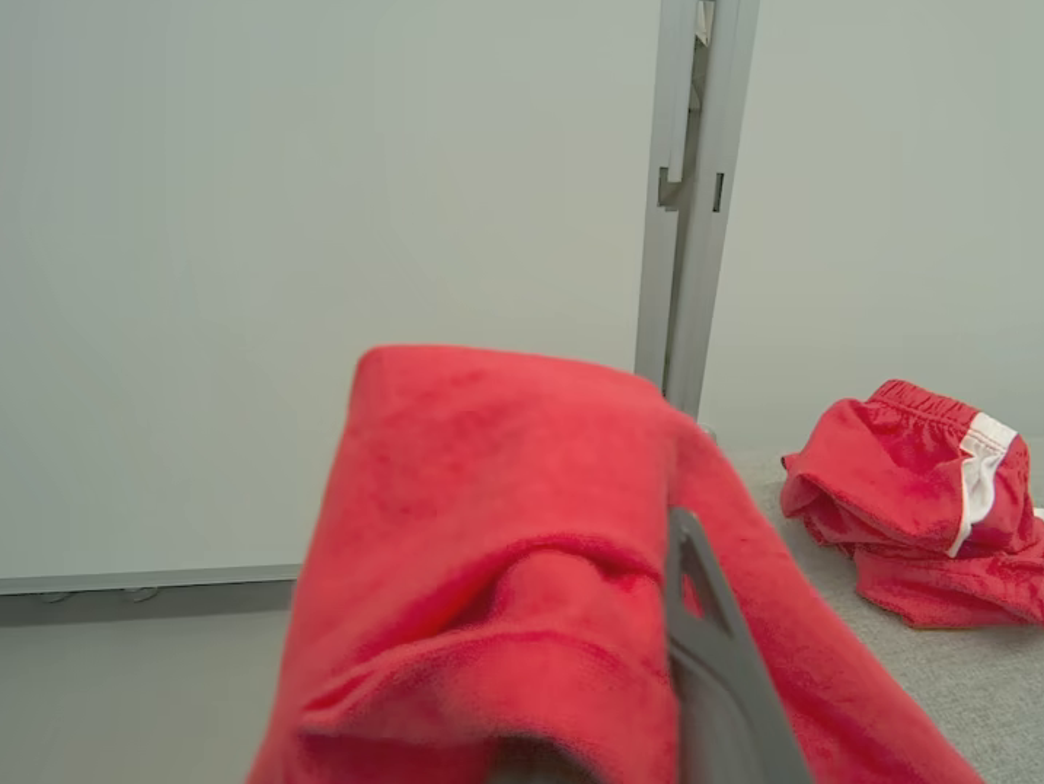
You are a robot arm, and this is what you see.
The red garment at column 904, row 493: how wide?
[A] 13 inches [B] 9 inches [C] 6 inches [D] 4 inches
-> [C] 6 inches
